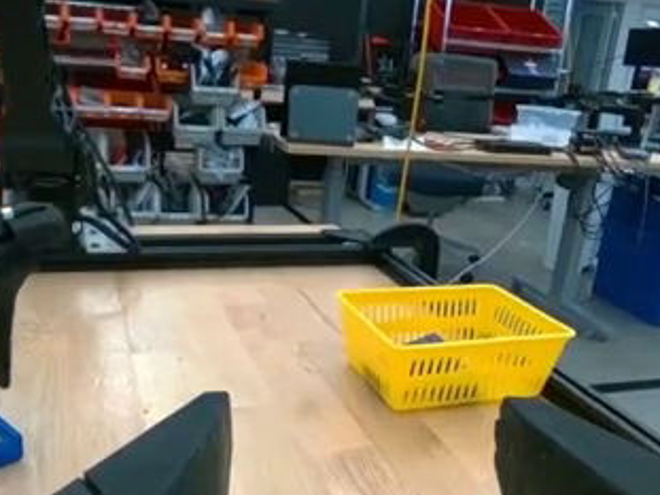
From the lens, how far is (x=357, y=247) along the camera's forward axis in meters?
0.818

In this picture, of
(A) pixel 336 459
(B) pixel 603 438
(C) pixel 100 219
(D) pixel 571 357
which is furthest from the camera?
(D) pixel 571 357

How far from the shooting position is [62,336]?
54.8 centimetres

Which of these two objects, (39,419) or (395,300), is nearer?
(39,419)

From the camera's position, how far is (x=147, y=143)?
2.333m

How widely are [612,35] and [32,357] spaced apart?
211.44 inches

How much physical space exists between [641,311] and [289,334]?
3.029m

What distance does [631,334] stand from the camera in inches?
119.80

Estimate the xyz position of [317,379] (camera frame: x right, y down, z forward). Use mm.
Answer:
(-10, 102, 522)

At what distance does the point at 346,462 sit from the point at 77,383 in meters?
0.205

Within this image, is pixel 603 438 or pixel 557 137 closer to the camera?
pixel 603 438

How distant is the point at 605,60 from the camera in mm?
5159

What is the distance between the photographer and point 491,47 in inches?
153.13

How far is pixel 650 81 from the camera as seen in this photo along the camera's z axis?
16.132 feet

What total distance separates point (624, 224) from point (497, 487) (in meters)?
3.175

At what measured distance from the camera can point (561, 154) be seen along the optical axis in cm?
275.1

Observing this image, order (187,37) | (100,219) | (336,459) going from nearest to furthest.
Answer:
(336,459) → (100,219) → (187,37)

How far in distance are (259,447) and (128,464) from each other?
0.364 m

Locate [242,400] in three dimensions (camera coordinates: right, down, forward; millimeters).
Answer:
(-62, 109, 478)

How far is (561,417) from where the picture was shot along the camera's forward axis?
0.303ft

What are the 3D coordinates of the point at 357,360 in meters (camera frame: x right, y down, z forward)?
(0.021, 0.089, 0.536)

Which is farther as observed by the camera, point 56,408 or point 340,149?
point 340,149

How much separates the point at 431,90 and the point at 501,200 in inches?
70.26
